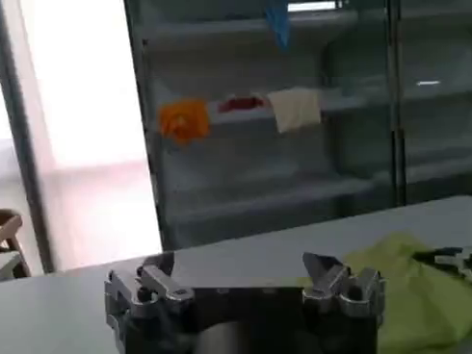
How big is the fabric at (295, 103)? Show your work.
Actual size: about 16.0 cm
Edges: (291, 88), (301, 127)
Size in the image = sqrt((301 - 291)^2 + (127 - 88)^2) = 40 px
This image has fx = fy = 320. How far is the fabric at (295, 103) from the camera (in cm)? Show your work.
Distance from the camera = focal length * actual size / size in the image = 320 * 16.0 / 40 = 128.0 cm
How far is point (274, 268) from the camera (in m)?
0.565
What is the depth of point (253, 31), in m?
1.250
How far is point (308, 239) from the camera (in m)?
0.676
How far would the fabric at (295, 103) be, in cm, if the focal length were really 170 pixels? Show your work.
Distance from the camera = focal length * actual size / size in the image = 170 * 16.0 / 40 = 68.0 cm
